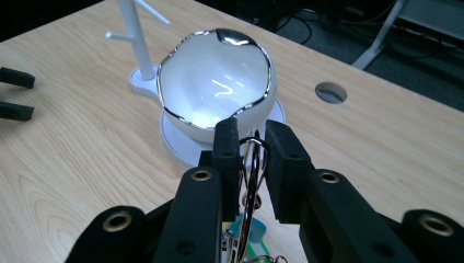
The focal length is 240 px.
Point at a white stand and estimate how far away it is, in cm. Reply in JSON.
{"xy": [142, 78], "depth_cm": 37.0}
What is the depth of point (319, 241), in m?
0.066
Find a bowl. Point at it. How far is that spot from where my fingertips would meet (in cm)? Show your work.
Where the fingertips would meet: pixel (250, 145), depth ≈ 11.2 cm
Bowl: pixel (217, 80), depth ≈ 26.1 cm
Forward = object depth − fingertip depth = 26.1 − 11.2 = 14.9 cm
Right of the fingertips ≈ -2.5 cm
Down from the fingertips ≈ -6.2 cm
Straight-line distance = √(forward² + right² + down²) = √(14.9² + (-2.5)² + (-6.2)²) = 16.3 cm
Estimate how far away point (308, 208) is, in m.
0.073
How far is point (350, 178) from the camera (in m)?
0.285
